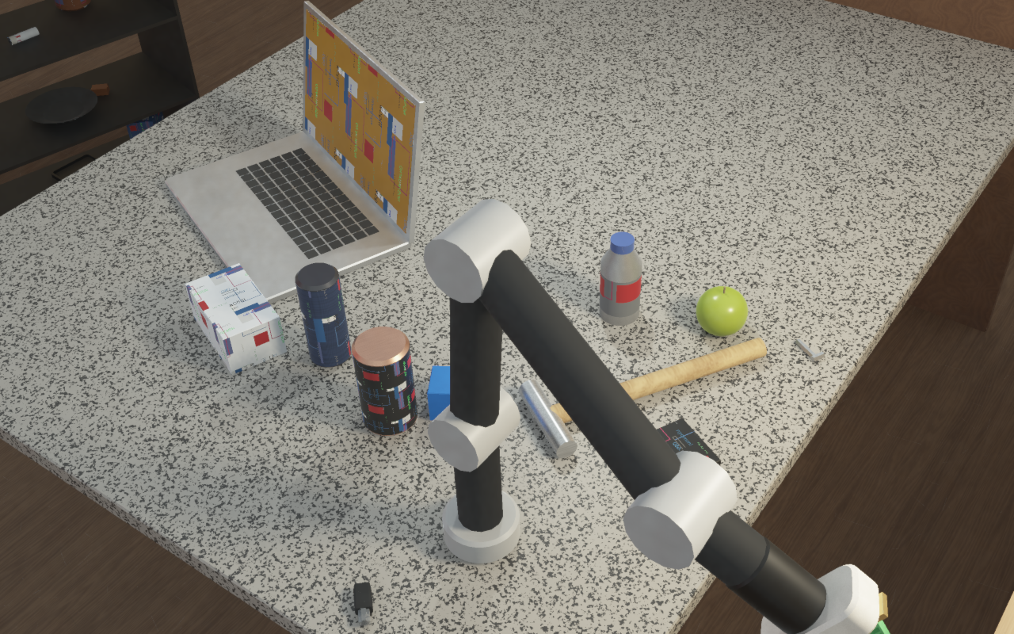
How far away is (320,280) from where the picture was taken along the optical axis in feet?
4.566

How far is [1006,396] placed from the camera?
2244mm

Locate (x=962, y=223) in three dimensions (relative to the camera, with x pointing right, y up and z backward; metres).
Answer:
(0.889, 0.183, -2.270)

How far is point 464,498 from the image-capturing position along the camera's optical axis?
1.199 metres

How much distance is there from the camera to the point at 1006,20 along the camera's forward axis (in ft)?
6.559

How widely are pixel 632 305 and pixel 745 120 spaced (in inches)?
21.01

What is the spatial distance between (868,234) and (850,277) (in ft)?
0.347

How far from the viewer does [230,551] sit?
126.2 cm

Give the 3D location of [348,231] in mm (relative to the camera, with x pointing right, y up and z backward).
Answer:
(-227, 123, -1667)

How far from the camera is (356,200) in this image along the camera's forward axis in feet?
5.650

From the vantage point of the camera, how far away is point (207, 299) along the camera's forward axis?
4.875ft

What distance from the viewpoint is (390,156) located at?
162.4 centimetres

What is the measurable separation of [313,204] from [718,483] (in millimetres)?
976

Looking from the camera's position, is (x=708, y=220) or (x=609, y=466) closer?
(x=609, y=466)

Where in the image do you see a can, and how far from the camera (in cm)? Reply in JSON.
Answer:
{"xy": [323, 314], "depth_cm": 140.9}

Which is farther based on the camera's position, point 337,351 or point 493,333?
point 337,351

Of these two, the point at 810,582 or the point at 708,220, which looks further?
the point at 708,220

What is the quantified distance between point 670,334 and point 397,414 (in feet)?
1.244

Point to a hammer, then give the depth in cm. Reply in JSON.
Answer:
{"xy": [635, 387], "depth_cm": 139.7}
